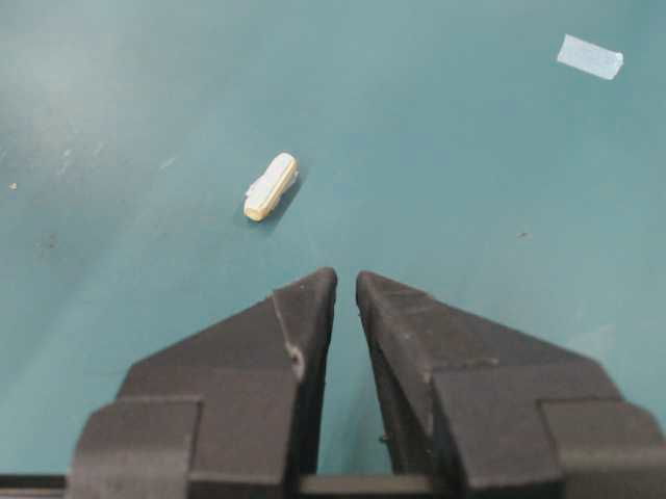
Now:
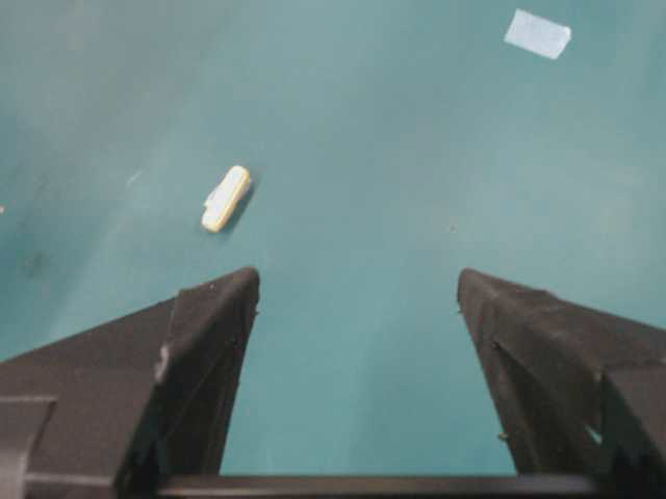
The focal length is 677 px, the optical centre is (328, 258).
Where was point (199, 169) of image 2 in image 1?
[241, 160]
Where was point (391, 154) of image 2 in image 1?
[448, 156]
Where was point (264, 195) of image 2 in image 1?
[312, 189]
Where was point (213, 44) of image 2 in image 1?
[258, 47]
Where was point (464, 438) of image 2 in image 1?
hidden
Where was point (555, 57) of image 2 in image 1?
[609, 79]
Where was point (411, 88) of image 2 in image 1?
[464, 98]
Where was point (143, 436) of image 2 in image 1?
on the gripper
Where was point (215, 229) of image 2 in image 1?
[258, 219]
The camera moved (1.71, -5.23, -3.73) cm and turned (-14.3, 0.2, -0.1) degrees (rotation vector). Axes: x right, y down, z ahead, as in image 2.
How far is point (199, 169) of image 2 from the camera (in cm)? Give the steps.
In image 1: (241, 160)
Lens distortion: small
With the camera's turn undone = (241, 160) rotated by (14.3, -0.2, 0.1) degrees = (233, -23)
Disparity in y = -23 - 169 = -192 px
Pixels from centre = -23 - 258 = -281 px
Depth = (focal length · move down - pixels from centre · move ahead) / disparity = (677 · (-5.23) - (-281) · (-3.73)) / (-192) = (-3540.71 - 1048.13) / (-192) = -4588.84 / (-192) = 23.9 cm
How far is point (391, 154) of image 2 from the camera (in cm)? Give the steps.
In image 1: (448, 156)
Lens distortion: small
With the camera's turn undone = (448, 156) rotated by (14.3, -0.2, 0.1) degrees = (455, -27)
Disparity in y = -27 - 154 = -181 px
Pixels from centre = -27 - 258 = -285 px
Depth = (focal length · move down - pixels from centre · move ahead) / disparity = (677 · (-5.23) - (-285) · (-3.73)) / (-181) = (-3540.71 - 1063.05) / (-181) = -4603.76 / (-181) = 25.4 cm
